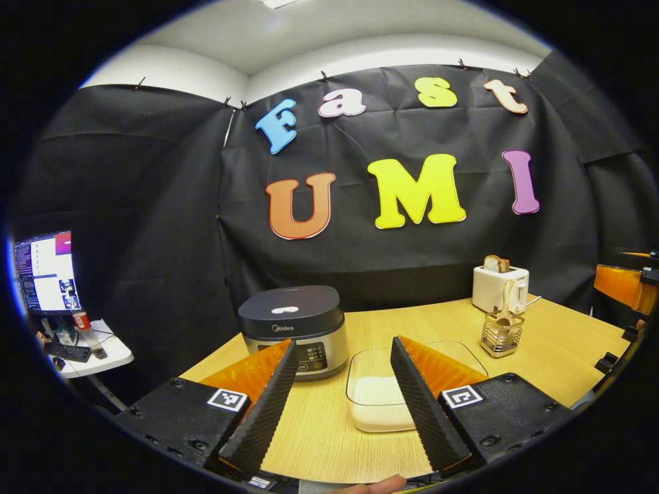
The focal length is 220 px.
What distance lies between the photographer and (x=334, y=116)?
783 millimetres

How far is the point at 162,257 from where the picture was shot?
704 mm

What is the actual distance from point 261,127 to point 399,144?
27.95 inches

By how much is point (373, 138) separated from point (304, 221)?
46.1 cm

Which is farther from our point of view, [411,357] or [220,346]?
[220,346]

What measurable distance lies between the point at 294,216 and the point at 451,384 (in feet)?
2.72

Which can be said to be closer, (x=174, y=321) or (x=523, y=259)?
(x=523, y=259)

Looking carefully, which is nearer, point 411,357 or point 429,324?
point 411,357

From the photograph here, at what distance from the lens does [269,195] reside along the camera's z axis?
892 mm

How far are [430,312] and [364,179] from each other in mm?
584

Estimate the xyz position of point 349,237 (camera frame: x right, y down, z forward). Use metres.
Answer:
(0.070, -0.038, 0.780)

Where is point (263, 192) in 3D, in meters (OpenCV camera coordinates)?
(-0.292, -0.272, 0.903)

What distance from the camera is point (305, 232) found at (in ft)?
2.73

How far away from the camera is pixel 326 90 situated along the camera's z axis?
2.592ft

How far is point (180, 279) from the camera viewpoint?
0.76 metres

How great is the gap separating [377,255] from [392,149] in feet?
1.47

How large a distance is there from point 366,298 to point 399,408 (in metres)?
0.55

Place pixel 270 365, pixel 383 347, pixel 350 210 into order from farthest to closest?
pixel 350 210
pixel 383 347
pixel 270 365

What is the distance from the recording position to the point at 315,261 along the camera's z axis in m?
0.82

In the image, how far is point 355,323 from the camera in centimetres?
65.9

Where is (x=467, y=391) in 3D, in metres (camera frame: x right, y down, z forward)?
(0.053, 0.066, 0.055)

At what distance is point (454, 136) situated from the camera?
60.3 centimetres

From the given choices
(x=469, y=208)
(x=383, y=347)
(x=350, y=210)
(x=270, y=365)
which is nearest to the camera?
(x=270, y=365)
